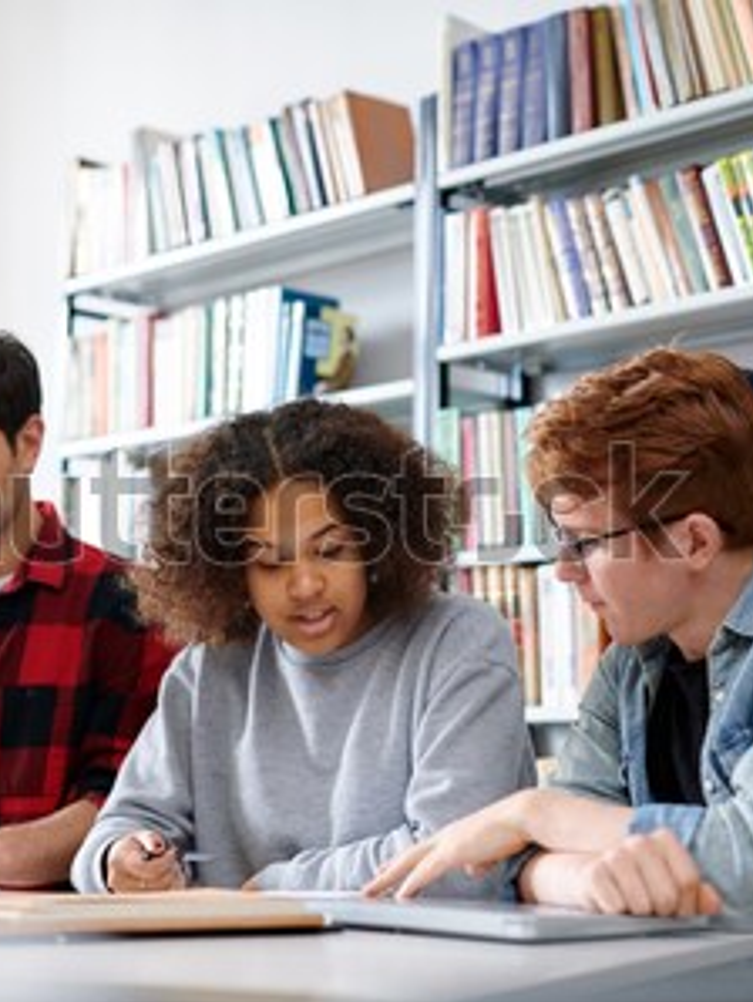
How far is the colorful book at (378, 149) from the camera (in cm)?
320.9
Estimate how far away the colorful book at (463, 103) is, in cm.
301.2
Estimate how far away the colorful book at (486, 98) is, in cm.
298.4
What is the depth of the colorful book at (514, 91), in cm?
295.3
